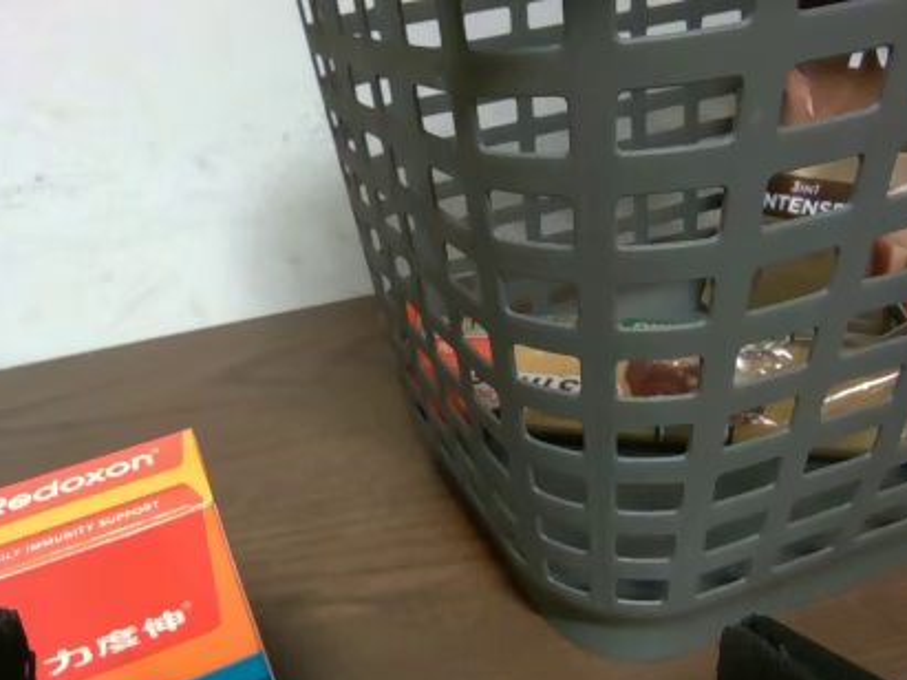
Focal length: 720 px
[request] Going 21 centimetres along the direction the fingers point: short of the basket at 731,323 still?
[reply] no
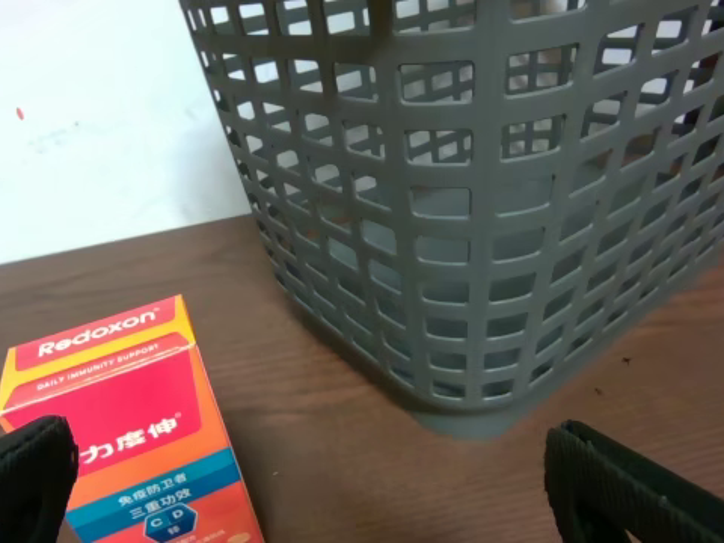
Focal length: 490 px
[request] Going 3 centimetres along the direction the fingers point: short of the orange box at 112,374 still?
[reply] yes
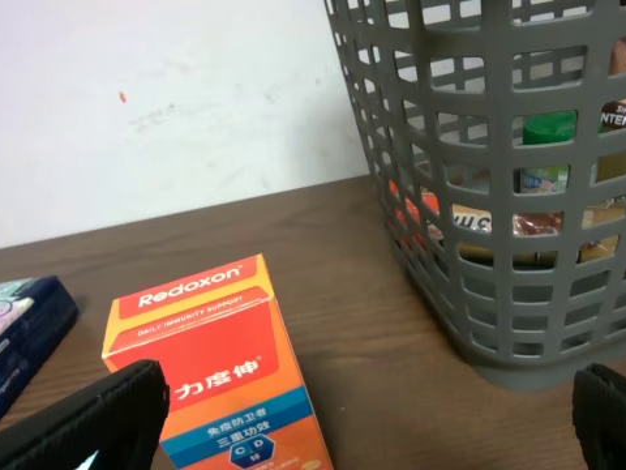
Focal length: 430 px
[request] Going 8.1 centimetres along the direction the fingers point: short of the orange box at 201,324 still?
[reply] no
